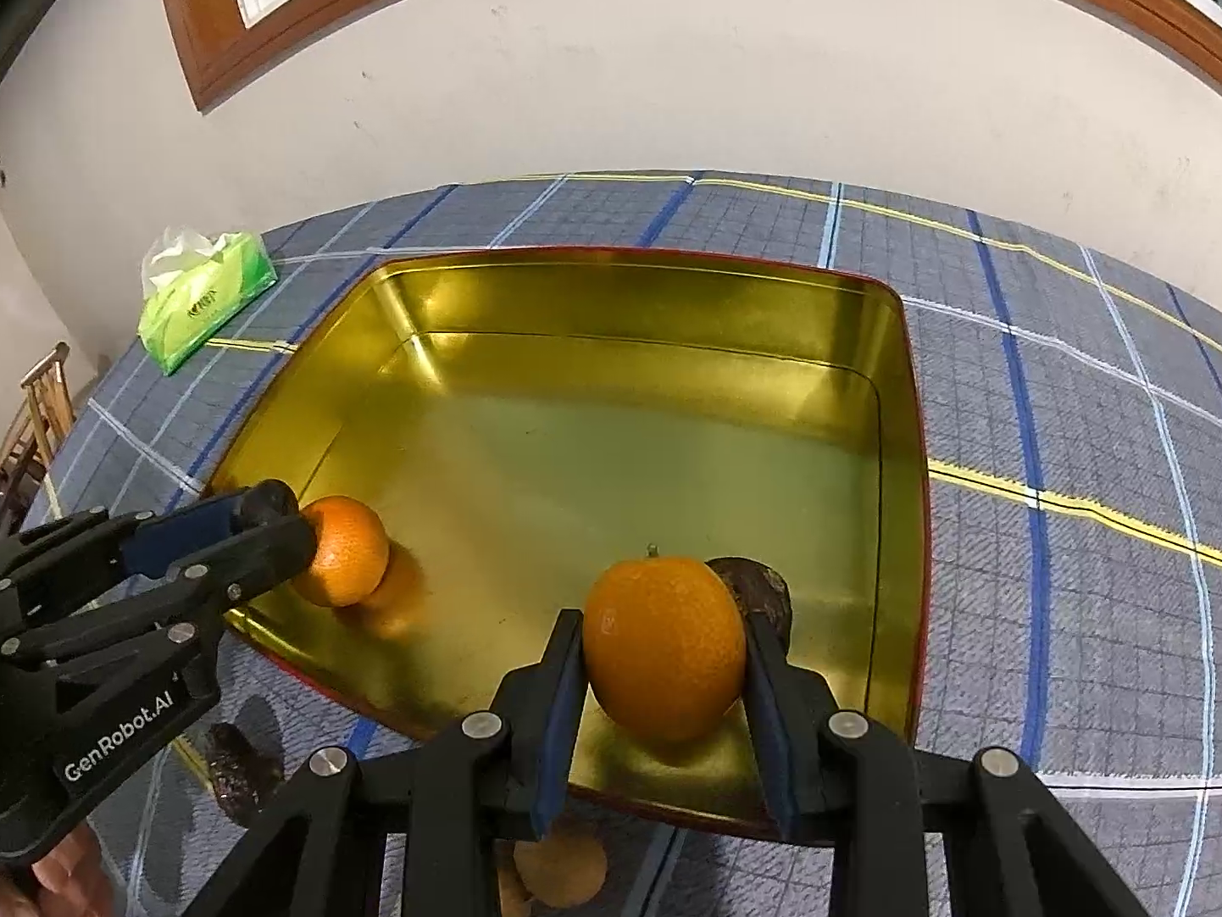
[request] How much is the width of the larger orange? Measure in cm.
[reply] 3.3 cm
